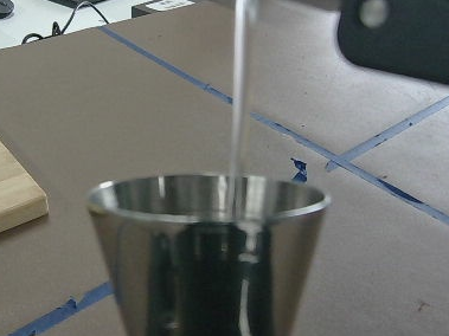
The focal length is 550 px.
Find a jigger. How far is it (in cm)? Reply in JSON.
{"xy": [209, 271], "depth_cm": 11.4}
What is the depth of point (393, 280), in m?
0.36
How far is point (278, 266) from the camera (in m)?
0.12
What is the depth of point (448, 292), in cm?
35.2
